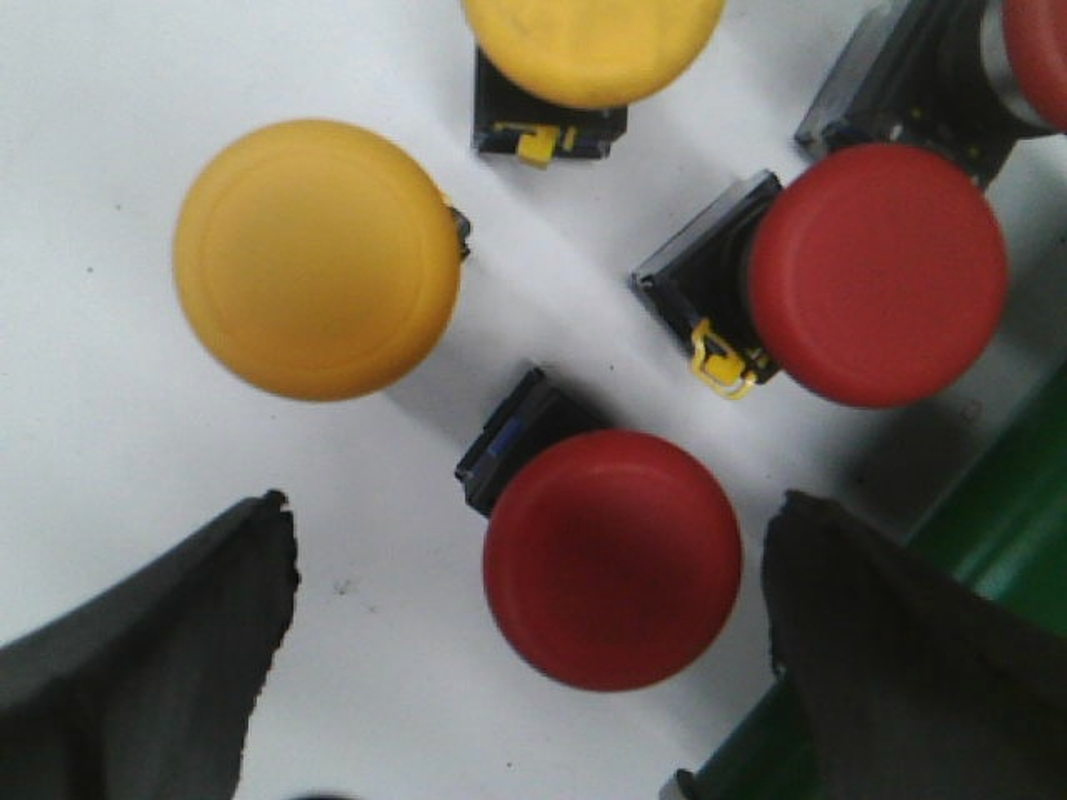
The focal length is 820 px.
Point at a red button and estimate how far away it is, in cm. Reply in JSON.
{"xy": [612, 542], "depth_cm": 11.7}
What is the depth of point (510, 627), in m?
0.118
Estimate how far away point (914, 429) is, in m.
0.199
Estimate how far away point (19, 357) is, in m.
0.179
